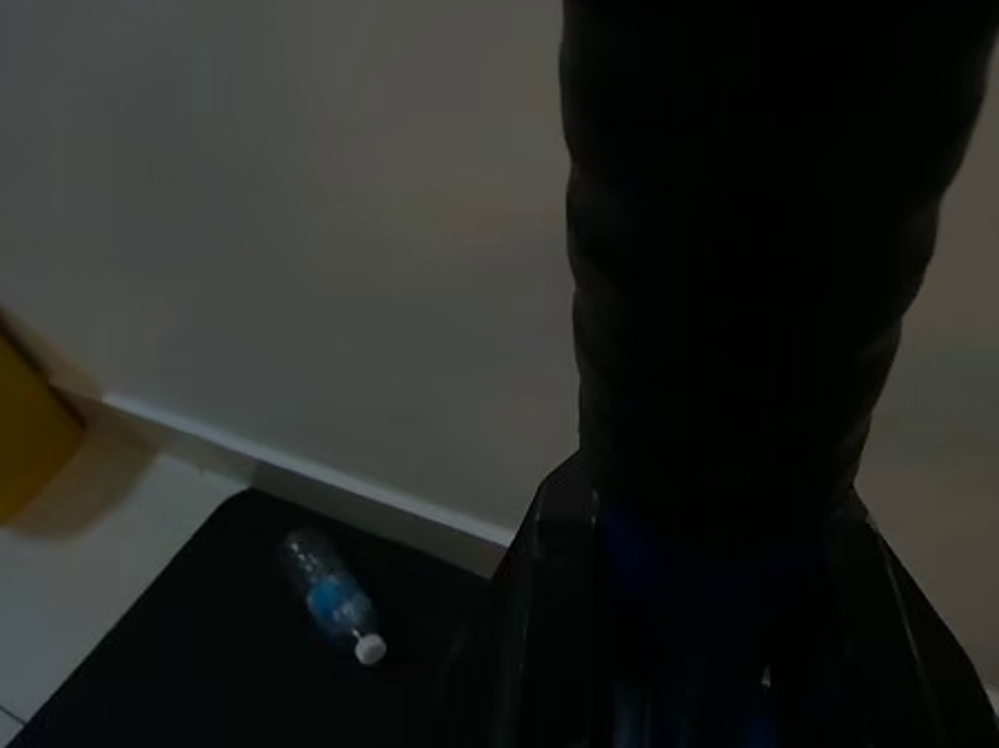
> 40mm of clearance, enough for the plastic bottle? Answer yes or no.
no
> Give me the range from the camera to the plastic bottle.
948mm
